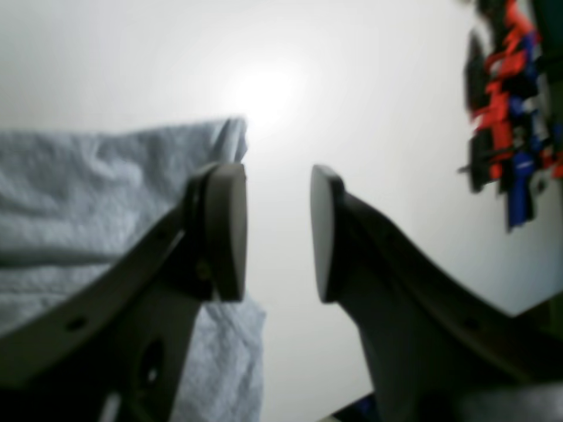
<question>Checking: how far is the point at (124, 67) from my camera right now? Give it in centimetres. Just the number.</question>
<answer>22.5</answer>
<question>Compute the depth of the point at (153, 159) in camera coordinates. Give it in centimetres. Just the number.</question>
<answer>21.5</answer>
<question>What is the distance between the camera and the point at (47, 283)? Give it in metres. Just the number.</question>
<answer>0.185</answer>
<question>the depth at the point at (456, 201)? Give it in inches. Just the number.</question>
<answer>17.7</answer>
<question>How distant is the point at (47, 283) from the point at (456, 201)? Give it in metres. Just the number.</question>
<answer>0.467</answer>
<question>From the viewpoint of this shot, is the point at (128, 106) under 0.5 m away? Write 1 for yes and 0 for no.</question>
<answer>1</answer>
